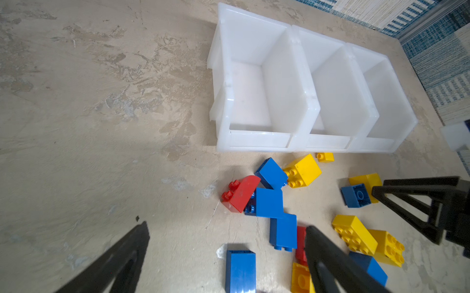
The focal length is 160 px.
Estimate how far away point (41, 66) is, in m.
0.201
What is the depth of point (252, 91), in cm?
29.2
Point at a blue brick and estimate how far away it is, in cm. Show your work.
Location: (270, 172)
Endpoints: (261, 164), (281, 187)
Apparent span = √((281 − 261)² + (187 − 164)²) = 30 px
Real span ≈ 4.2 cm
Distance = focal length × real span ÷ apparent span = 160 × 4.2 ÷ 30 = 22.4 cm
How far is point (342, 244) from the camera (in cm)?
25.7
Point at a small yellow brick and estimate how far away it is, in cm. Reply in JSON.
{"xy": [389, 251], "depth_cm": 23.0}
